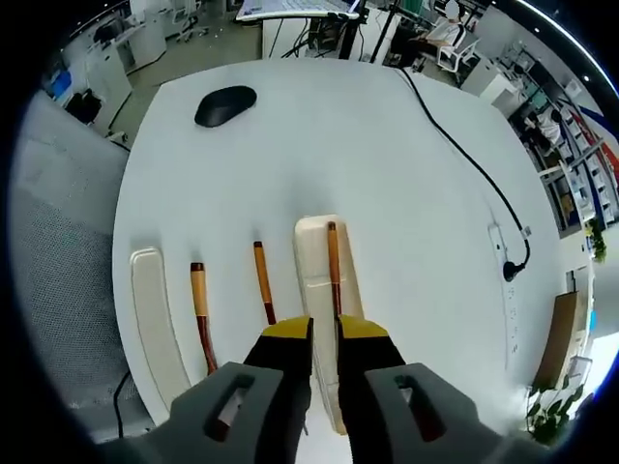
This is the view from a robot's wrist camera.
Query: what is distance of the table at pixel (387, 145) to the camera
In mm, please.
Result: Somewhere near 282 mm.
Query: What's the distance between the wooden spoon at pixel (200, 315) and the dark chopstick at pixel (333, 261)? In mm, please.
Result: ~151 mm
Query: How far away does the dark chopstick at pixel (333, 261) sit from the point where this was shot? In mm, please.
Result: About 205 mm from the camera.
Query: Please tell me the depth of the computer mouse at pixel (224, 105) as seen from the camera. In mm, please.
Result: Roughly 233 mm from the viewpoint.
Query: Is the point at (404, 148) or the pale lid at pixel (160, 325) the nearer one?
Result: The nearer one is the pale lid at pixel (160, 325).
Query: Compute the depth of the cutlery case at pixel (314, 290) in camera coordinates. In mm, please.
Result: Roughly 198 mm.
